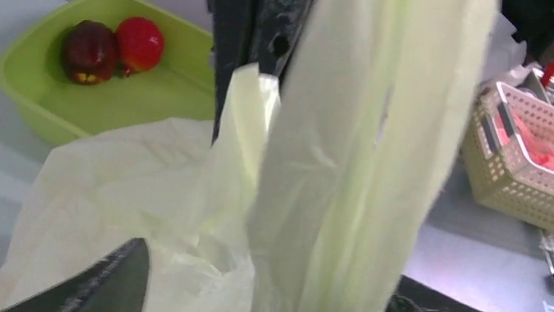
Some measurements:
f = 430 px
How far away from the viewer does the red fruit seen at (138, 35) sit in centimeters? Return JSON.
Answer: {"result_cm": 60.8}
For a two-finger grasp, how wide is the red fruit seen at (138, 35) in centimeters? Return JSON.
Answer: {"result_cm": 6.5}
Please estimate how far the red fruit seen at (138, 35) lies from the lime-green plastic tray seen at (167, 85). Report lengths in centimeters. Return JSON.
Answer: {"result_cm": 8.5}
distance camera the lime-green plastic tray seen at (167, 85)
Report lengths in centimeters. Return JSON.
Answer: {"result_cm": 66.2}
